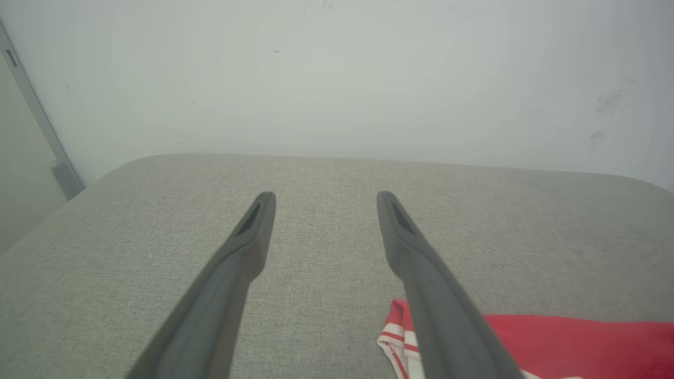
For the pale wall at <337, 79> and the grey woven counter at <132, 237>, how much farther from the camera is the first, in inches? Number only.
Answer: 11.9
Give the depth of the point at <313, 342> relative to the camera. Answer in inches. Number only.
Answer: 8.2
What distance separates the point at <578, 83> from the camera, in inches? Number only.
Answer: 23.6
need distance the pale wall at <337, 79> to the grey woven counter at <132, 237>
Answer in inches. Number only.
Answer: 19.3
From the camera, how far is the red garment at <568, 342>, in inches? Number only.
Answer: 8.1
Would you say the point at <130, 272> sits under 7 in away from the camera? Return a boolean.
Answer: false
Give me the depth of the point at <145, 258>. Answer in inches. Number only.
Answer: 10.6
